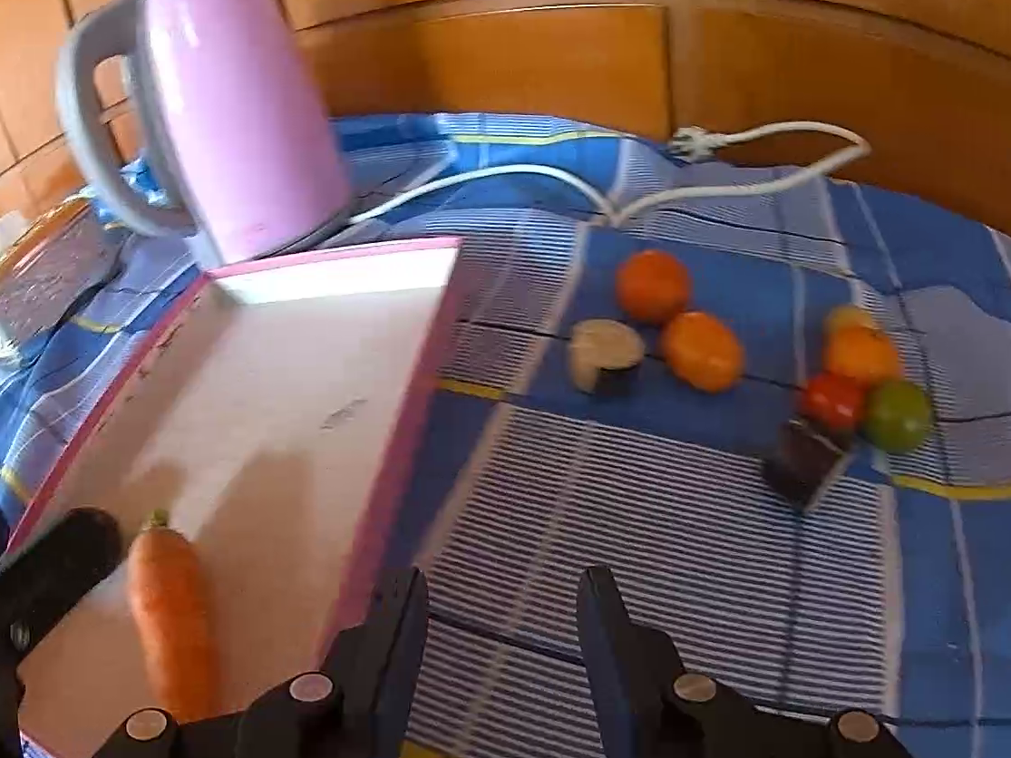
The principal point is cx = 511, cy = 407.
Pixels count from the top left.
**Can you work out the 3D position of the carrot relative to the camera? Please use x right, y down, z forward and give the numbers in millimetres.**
(-116, 66, 166)

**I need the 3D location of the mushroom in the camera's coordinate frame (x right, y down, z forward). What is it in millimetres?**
(45, -35, 238)

